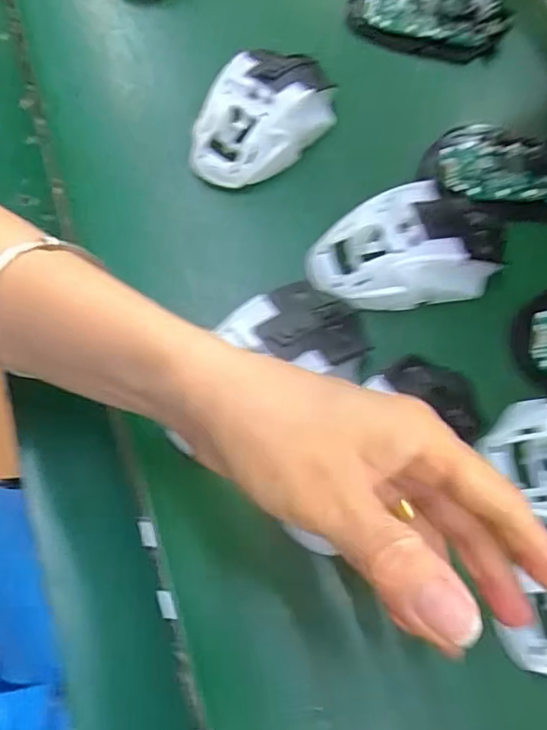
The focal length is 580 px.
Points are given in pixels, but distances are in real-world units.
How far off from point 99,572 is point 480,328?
241 mm

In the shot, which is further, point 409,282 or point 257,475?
point 409,282

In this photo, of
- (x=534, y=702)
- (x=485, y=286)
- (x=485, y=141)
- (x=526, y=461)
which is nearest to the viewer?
(x=534, y=702)

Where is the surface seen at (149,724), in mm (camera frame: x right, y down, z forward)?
(-53, 154, 251)

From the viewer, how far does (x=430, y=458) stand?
0.19m

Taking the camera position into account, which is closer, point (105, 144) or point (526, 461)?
point (526, 461)

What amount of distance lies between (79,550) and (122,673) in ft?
0.19

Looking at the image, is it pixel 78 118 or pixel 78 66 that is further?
pixel 78 118

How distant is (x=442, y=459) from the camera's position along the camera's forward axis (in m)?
0.19

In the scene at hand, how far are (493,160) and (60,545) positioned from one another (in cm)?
34.5

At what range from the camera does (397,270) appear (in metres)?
0.32

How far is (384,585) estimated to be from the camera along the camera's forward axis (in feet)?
0.53

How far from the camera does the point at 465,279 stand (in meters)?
0.33

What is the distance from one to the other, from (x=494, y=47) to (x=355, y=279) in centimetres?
24.4

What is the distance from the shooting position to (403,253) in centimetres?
32.0

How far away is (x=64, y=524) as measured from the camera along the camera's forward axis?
28.6 centimetres

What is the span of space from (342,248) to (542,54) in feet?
0.85

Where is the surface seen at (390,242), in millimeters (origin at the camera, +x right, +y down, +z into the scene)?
(65, -68, 325)

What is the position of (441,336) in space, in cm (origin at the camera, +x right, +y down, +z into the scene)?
(9.5, -1.6, 33.0)

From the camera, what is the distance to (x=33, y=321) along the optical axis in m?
0.23

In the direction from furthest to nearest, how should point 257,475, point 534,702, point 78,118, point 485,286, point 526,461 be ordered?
point 78,118
point 485,286
point 526,461
point 534,702
point 257,475

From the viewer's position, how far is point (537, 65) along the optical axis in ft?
1.45
